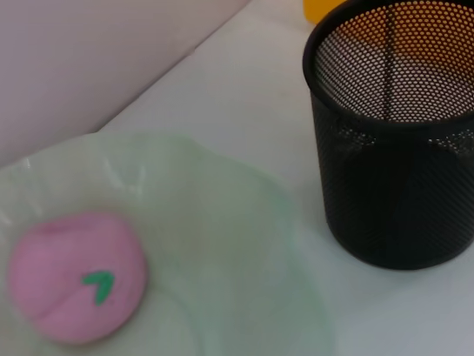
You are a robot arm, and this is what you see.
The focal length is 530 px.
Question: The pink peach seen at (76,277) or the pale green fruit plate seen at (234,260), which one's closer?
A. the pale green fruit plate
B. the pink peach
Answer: B.

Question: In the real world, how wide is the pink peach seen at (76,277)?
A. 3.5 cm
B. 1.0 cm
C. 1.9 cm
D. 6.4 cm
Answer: D.

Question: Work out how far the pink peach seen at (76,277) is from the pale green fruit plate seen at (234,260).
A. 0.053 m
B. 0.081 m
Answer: B.

